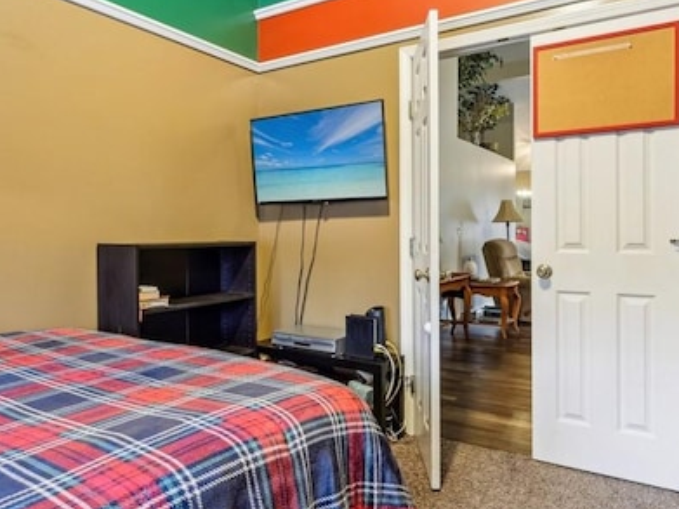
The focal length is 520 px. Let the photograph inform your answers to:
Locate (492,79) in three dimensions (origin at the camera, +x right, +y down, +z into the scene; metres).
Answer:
(1.98, -2.28, 6.73)

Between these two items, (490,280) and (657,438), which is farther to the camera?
(490,280)

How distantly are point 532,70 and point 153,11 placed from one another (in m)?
1.99

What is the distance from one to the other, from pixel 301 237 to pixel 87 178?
1340 millimetres

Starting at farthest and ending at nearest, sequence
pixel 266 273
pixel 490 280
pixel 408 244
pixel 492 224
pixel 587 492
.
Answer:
pixel 492 224, pixel 490 280, pixel 266 273, pixel 408 244, pixel 587 492

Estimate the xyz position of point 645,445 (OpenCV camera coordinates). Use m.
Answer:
(1.34, 0.84, 2.35)

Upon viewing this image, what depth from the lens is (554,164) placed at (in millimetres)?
2528

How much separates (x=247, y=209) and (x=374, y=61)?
123cm

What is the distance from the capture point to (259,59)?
342cm

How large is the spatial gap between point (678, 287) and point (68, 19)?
296 cm

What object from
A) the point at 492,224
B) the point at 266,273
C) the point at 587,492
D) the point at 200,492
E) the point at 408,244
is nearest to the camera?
the point at 200,492

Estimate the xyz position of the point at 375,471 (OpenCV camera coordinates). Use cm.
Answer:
(9, 54, 132)

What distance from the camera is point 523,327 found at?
6083 mm

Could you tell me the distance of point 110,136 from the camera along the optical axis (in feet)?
8.36

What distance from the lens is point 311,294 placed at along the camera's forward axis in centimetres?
335

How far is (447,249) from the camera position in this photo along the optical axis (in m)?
5.75

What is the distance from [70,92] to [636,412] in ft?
9.67

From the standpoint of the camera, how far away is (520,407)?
338 centimetres

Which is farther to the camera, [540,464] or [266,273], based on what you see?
[266,273]

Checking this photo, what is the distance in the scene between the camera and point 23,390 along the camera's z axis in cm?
133

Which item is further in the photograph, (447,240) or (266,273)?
(447,240)

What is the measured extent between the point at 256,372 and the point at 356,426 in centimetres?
33

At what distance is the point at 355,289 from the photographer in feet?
10.4
